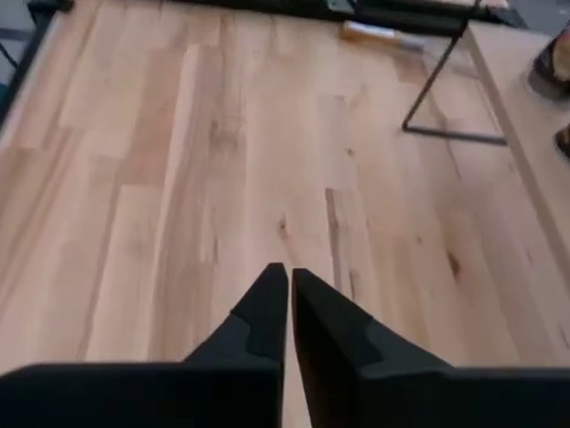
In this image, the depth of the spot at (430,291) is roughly 40.5 centimetres.
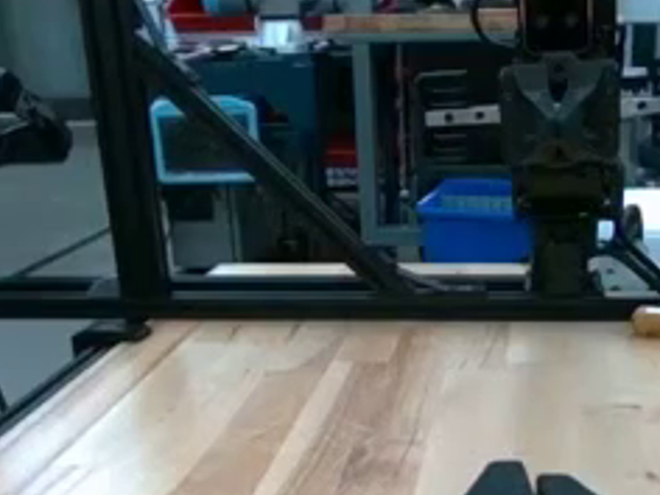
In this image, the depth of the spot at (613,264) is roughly 80.0 centimetres.
